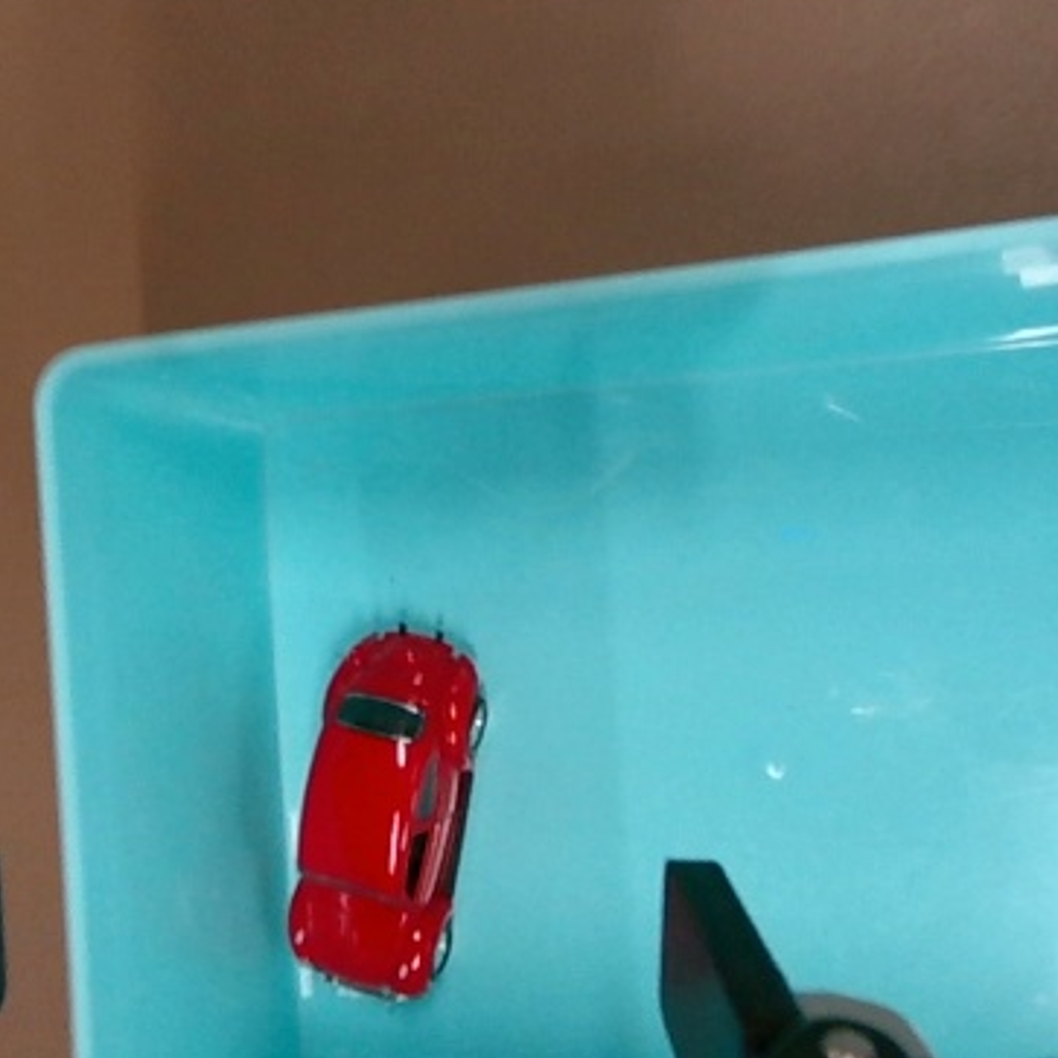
breadth of the toy (cm):
5
distance from the box located at column 150, row 937 to the toy located at column 389, row 808 (cm):
7
the toy estimated length (cm):
10
